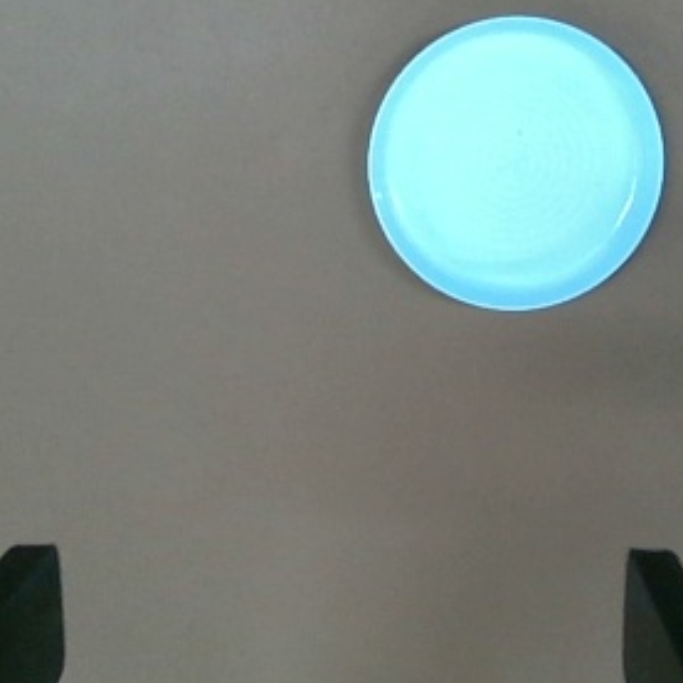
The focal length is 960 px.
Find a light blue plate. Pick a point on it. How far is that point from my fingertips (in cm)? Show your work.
Where the fingertips would meet: pixel (342, 603), depth ≈ 16.4 cm
Light blue plate: pixel (519, 134), depth ≈ 61.6 cm
Forward = object depth - fingertip depth = 61.6 - 16.4 = 45.2 cm
Right of the fingertips ≈ 8.5 cm
Down from the fingertips ≈ -13.2 cm
Total distance = √(forward² + right² + down²) = √(45.2² + 8.5² + (-13.2)²) = 47.8 cm
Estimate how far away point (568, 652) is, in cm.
67.4
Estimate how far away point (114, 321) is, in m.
0.649
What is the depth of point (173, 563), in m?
0.675
